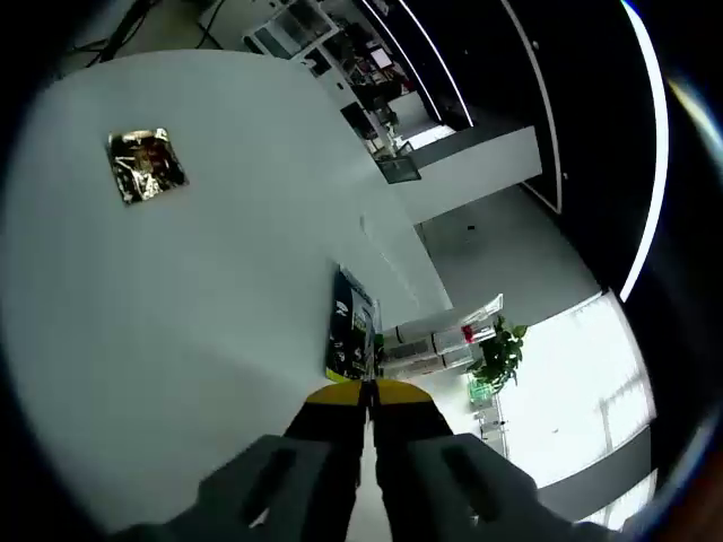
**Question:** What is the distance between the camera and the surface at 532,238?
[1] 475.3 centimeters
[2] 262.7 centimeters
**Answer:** 2

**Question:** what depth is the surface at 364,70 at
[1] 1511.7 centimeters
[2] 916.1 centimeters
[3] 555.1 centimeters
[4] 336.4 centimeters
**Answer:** 4

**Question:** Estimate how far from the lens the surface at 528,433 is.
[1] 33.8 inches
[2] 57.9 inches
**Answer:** 2

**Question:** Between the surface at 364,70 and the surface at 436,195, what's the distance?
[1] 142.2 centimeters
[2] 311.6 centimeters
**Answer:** 2

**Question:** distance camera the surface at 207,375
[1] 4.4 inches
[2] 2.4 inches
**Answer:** 1

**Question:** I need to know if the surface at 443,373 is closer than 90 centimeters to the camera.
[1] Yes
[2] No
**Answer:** 1

